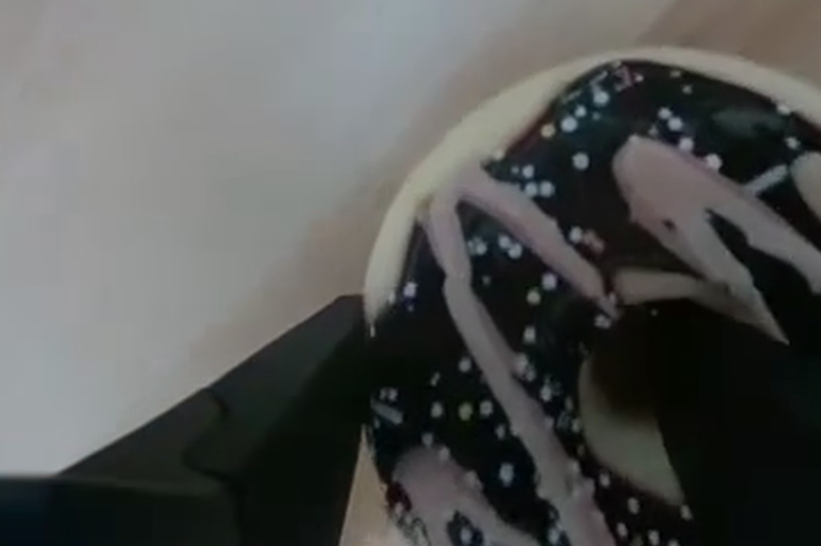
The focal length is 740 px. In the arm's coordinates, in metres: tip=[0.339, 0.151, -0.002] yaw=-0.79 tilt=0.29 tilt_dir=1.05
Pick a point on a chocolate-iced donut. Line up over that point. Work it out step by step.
Chocolate-iced donut: pixel (715, 210)
Where the gripper would land: (516, 322)
Gap right in the image ≈ 0.023 m
Gap up in the image ≈ 0.018 m
Image right, in the arm's axes = (cos(yaw), sin(yaw)) = (cos(-0.79), sin(-0.79)) = (0.704, -0.710)
Image up, in the arm's axes = (-sin(yaw), cos(yaw)) = (0.710, 0.704)
Move = gap right × image right + gap up × image up = 0.023 × (0.704, -0.710) + 0.018 × (0.710, 0.704) = (0.029, -0.004) m
Goal = tip + move = (0.339, 0.151) + (0.029, -0.004) = (0.368, 0.147) m
Distance to move = √(0.029² + (-0.004)²) = 0.029 m
Already lined up (within 0.02 m)? 0.029 ≥ 0.02, so no
